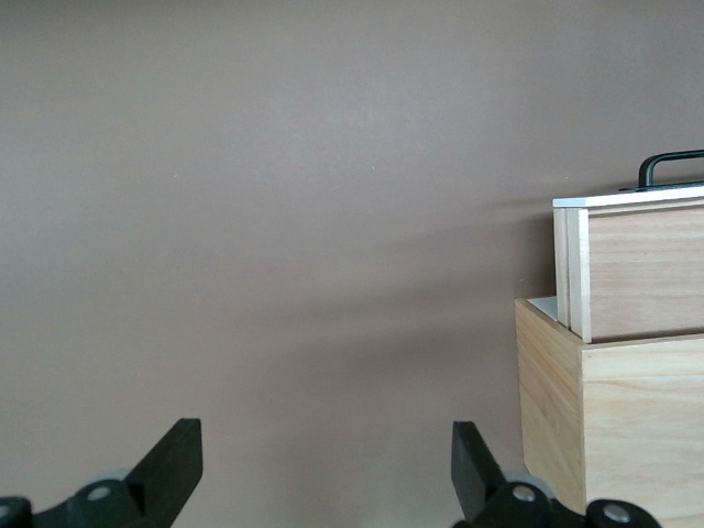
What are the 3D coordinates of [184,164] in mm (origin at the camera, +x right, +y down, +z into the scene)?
(-238, -145, 590)

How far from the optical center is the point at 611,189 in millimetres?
579

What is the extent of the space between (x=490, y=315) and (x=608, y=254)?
20.2cm

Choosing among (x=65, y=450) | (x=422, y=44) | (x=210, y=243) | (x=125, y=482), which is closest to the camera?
(x=125, y=482)

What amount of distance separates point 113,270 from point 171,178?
0.523ft

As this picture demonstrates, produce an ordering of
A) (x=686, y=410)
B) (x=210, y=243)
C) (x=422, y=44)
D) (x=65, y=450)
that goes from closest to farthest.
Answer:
(x=686, y=410) < (x=422, y=44) < (x=210, y=243) < (x=65, y=450)

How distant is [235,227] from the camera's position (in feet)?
1.976

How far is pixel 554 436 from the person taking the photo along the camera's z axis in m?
0.513

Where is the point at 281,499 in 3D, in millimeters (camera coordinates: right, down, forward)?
(-119, 371, 680)

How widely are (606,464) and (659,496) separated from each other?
2.55 inches

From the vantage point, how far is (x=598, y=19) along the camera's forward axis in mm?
542

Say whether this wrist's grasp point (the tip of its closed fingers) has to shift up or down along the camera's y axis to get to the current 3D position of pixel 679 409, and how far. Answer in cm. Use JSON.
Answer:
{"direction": "down", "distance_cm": 8.0}

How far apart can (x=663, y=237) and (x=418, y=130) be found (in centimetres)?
31.3

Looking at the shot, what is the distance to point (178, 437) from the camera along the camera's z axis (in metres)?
0.135

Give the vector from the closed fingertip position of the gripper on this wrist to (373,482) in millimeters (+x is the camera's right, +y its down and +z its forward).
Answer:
(39, 275, 506)

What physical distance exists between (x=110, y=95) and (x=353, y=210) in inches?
14.51

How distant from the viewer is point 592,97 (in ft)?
1.831

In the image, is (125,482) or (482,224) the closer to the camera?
(125,482)

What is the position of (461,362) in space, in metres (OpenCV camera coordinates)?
(0.158, 0.139, 0.634)

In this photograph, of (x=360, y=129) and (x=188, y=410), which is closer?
(x=360, y=129)

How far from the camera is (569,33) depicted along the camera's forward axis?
54.6 centimetres

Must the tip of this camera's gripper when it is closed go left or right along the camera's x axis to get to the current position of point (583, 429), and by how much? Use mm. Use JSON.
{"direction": "right", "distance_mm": 246}

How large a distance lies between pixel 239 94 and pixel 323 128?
12.3 centimetres

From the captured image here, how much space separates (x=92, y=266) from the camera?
615 millimetres

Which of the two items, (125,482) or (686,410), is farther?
(686,410)

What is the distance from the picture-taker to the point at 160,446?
0.427 feet

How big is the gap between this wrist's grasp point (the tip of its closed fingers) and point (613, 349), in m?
0.366
